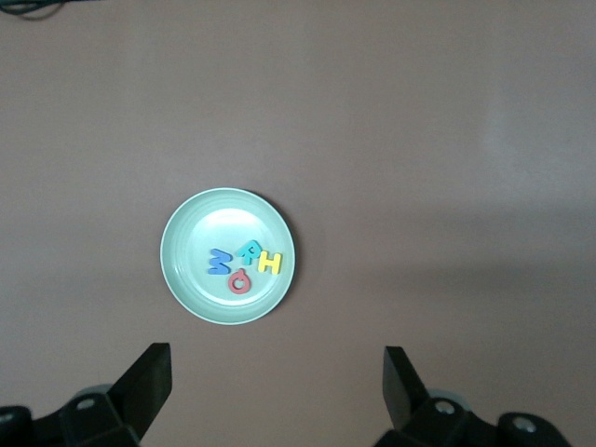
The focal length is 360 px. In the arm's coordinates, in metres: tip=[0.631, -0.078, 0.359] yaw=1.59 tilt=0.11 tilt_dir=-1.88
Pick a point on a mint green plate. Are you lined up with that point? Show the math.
Mint green plate: at (220, 219)
Going straight down, the gripper lands at: (321, 256)
Gap right in the image ≈ -0.149 m
Gap up in the image ≈ 0.057 m
Image right, in the arm's axes = (cos(yaw), sin(yaw)) = (cos(1.59), sin(1.59)) = (-0.019, 1.000)
Image up, in the arm's axes = (-sin(yaw), cos(yaw)) = (-1.000, -0.019)
Move = gap right * image right + gap up * image up = -0.149 * (-0.019, 1.000) + 0.057 * (-1.000, -0.019) = (-0.054, -0.150) m
Goal = tip + move = (0.631, -0.078) + (-0.054, -0.150) = (0.577, -0.228) m
Length of the move = sqrt((-0.054)^2 + (-0.150)^2) = 0.159 m
Lined up (within 0.02 m)? 0.159 >= 0.02, so no
